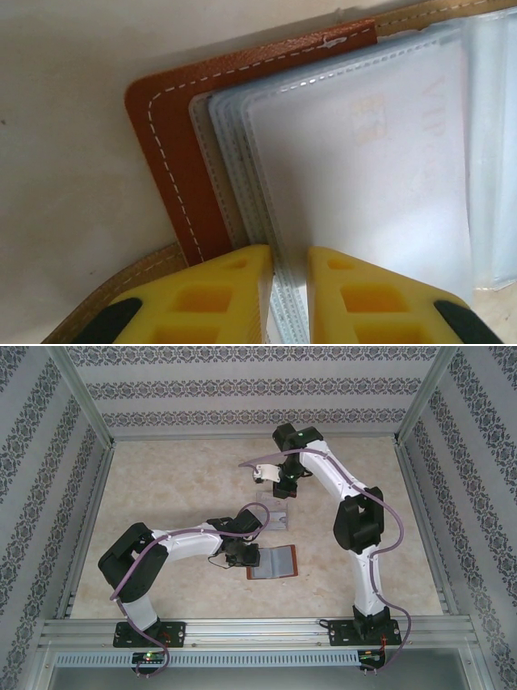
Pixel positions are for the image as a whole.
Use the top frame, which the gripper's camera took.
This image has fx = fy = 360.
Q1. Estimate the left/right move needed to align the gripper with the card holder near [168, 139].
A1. Left by 0.025 metres.

